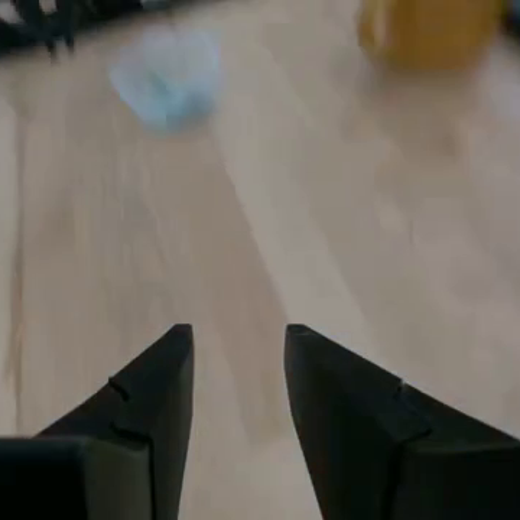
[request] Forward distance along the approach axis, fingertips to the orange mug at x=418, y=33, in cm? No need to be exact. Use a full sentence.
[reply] Along the gripper's pointing direction, the orange mug at x=418, y=33 lies ahead of the fingertips by 36 centimetres.
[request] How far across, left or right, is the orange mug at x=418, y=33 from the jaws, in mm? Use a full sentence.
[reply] With respect to the gripper tips, the lateral displacement of the orange mug at x=418, y=33 is 190 millimetres right.
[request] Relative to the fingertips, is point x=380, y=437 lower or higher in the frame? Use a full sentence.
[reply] Point x=380, y=437 is lower in the frame.
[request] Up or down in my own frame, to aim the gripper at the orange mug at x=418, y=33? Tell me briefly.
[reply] The gripper should go up.
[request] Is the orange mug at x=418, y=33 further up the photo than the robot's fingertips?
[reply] Yes.
